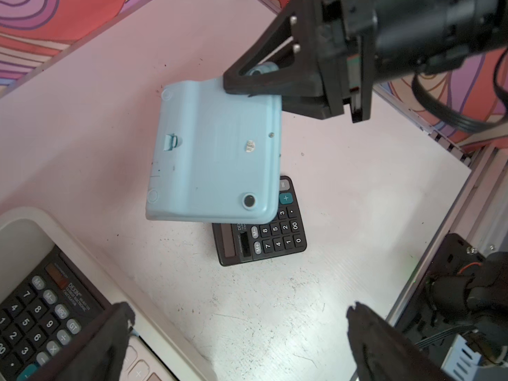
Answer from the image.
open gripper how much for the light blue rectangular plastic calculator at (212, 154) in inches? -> 4.1
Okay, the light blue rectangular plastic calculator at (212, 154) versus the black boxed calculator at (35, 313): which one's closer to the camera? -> light blue rectangular plastic calculator
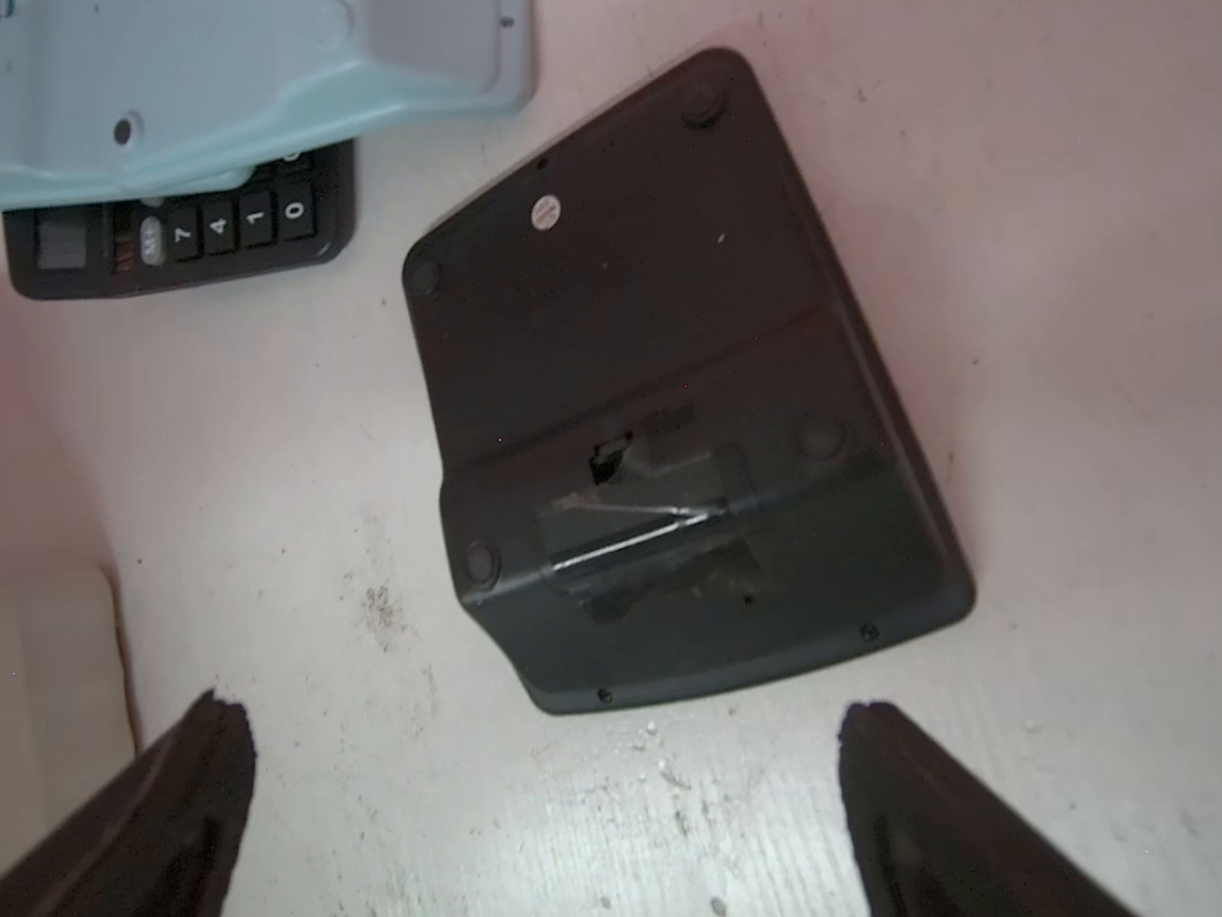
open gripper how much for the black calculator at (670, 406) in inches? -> 4.5
